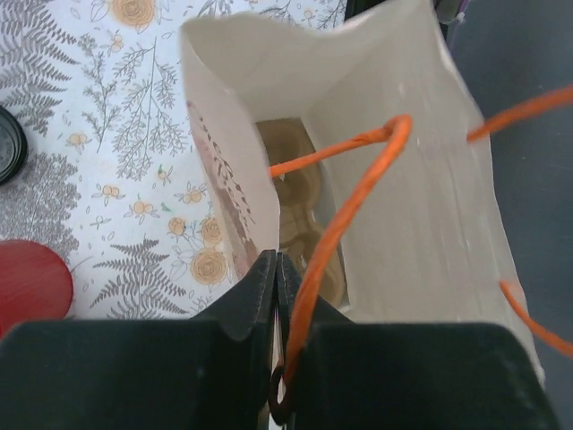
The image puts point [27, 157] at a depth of 0.351 m.
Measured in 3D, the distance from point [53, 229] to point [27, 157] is 0.077 m.
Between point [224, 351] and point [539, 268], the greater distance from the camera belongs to point [539, 268].
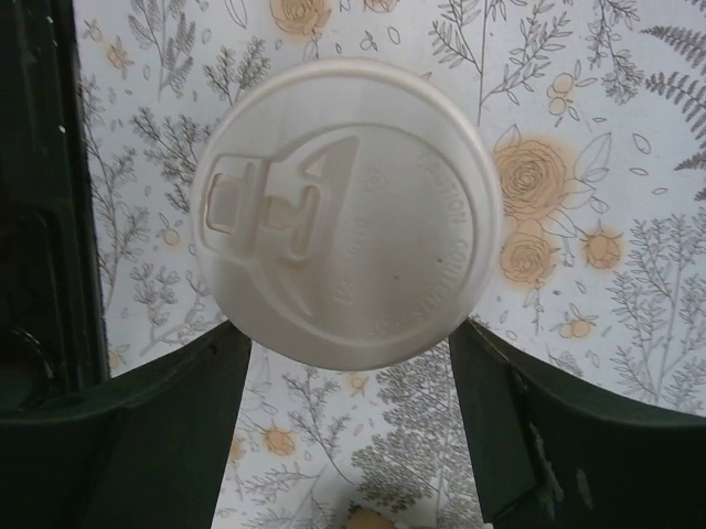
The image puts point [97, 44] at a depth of 0.219 m.
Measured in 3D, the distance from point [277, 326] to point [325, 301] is 0.016 m.
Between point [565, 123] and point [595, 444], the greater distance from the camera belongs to point [565, 123].
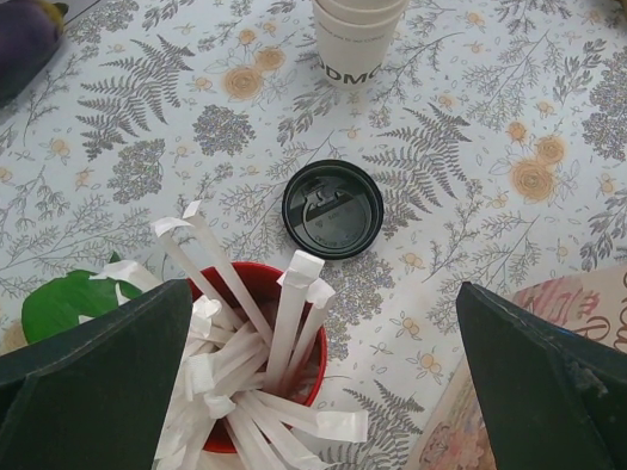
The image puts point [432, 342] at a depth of 0.417 m.
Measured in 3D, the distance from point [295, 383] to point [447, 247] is 0.209 m.
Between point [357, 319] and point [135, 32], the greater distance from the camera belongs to point [135, 32].
